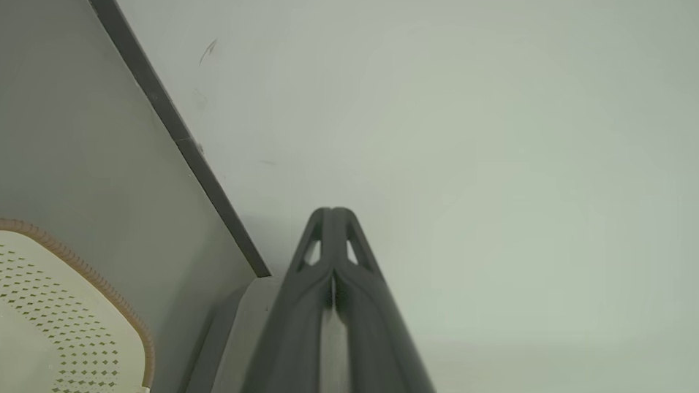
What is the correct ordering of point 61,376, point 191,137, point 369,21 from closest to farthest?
point 61,376 → point 369,21 → point 191,137

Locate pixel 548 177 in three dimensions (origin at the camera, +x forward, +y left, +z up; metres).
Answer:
(0.779, -0.434, 0.042)

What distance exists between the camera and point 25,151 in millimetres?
502

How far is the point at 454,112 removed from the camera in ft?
2.37

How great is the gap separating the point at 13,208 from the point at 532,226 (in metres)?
1.00

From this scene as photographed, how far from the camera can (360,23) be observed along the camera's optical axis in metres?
0.64

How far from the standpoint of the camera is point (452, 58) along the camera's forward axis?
2.182ft

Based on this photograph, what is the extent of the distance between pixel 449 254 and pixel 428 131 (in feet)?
1.16

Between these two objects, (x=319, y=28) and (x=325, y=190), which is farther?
(x=325, y=190)

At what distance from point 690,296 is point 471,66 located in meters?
0.89

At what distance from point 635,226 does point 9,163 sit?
1218 millimetres

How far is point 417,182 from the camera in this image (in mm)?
816

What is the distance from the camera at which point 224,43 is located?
67.4cm

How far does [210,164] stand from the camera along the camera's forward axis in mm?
830

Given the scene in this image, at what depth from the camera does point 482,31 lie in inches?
25.02

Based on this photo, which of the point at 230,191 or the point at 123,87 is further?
the point at 230,191

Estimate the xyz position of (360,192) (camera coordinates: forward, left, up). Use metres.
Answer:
(0.843, -0.026, 0.008)

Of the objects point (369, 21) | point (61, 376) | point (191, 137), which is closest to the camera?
point (61, 376)

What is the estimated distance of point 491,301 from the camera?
1.01 meters

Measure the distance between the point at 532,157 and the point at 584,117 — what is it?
0.391 ft

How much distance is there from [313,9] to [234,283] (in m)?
0.75

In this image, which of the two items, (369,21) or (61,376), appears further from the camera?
(369,21)

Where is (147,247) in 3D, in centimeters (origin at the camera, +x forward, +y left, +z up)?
(72.0, 42.0, -10.8)
